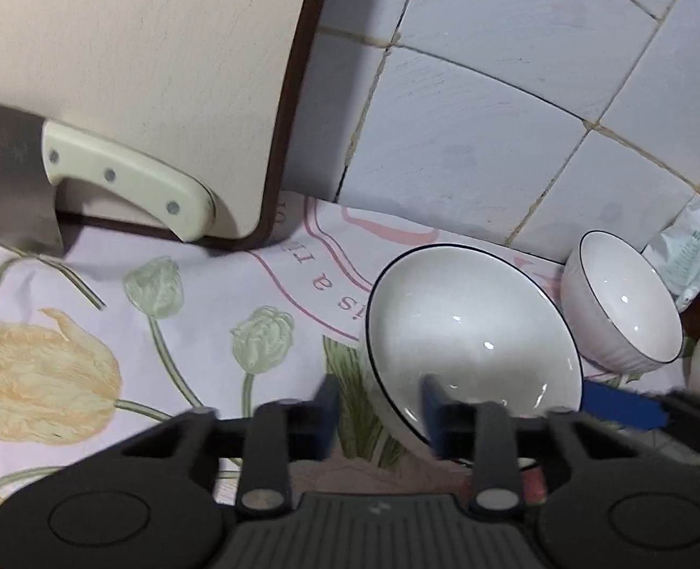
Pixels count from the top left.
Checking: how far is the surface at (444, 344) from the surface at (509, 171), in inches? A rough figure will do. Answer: My estimate is 6 inches.
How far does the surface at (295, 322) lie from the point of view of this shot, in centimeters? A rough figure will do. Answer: Roughly 22 centimeters.
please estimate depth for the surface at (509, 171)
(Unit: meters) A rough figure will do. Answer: 0.27 meters from the camera.
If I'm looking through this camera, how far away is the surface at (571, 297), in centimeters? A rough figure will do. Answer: It's about 25 centimeters away.
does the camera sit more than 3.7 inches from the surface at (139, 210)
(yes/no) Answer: Yes
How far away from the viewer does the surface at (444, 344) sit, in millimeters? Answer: It's about 204 millimeters away.
